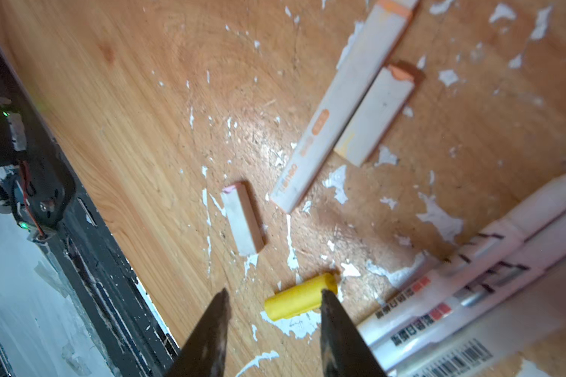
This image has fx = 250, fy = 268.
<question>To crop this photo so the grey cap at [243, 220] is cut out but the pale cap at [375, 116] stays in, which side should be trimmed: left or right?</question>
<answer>left</answer>
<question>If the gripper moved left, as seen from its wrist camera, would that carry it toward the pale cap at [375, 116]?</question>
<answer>no</answer>
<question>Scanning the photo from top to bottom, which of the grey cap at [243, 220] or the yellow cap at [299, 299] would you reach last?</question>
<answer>the yellow cap</answer>
